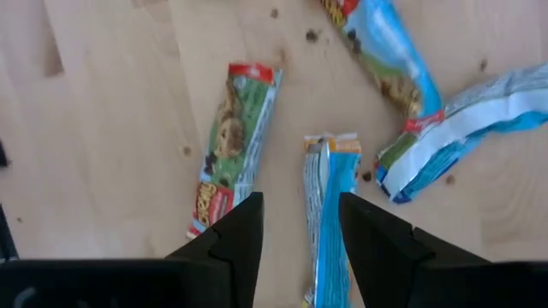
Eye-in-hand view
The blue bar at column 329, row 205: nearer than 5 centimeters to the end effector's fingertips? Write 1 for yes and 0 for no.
0
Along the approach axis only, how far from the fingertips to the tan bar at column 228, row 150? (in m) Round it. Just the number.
0.08
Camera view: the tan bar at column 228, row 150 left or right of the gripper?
left
